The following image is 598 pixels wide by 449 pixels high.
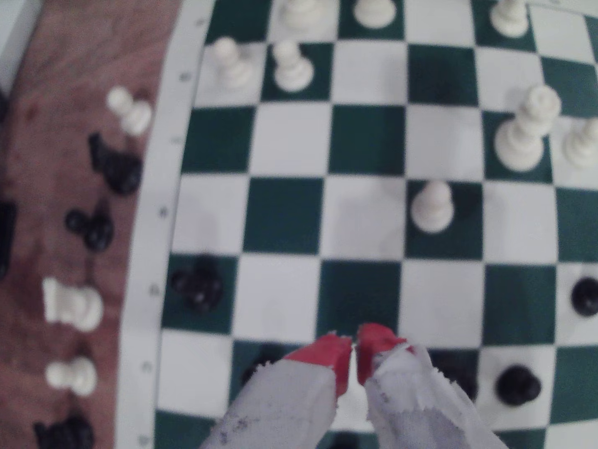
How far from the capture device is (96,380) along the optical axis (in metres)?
0.238

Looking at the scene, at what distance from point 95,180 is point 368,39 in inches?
6.63

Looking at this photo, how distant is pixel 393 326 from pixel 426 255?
1.41 inches

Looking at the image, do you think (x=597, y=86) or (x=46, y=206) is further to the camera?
(x=46, y=206)

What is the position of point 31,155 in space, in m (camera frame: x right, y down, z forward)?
(-0.170, -0.045, 0.282)

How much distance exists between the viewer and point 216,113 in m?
0.262

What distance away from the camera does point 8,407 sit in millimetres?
244

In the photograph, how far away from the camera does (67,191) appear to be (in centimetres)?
26.9

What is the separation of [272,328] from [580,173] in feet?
0.558

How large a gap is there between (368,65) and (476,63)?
0.190 ft

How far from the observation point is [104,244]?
0.254 meters

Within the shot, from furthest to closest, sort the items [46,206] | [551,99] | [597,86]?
[46,206] > [597,86] > [551,99]

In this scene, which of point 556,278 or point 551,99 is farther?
point 556,278

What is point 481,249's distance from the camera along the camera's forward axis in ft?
0.730

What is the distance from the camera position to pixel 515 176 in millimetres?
227

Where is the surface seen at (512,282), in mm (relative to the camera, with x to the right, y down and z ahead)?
(97, 26, 216)

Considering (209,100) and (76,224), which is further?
(209,100)

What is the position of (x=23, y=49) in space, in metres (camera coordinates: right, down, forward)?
(-0.215, -0.138, 0.319)

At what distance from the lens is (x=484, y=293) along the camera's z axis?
0.218m

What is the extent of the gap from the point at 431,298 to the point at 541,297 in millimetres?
54

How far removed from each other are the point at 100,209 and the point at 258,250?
3.72 inches

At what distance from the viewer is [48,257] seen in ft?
0.859

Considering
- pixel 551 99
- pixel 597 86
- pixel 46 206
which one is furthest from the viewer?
pixel 46 206
